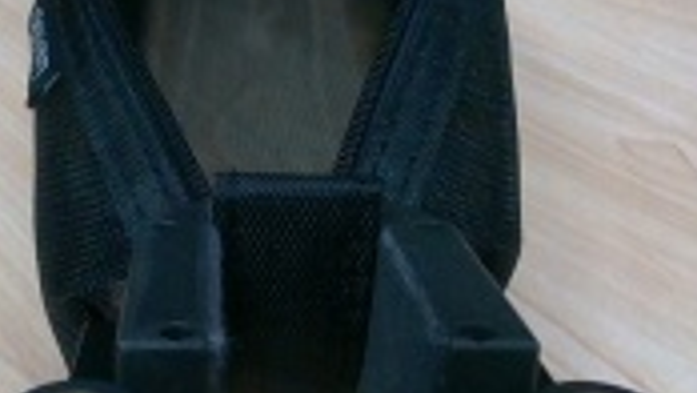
Question: is point (286, 262) nearer to camera compared to point (146, 370)
Return a boolean.
Answer: False

Question: Am I right that point (362, 346) is closer to the camera than point (486, 338), or not? Return a boolean.
Answer: False

Question: I'd like the distance from the camera to point (618, 50).
Answer: 26.6 cm.

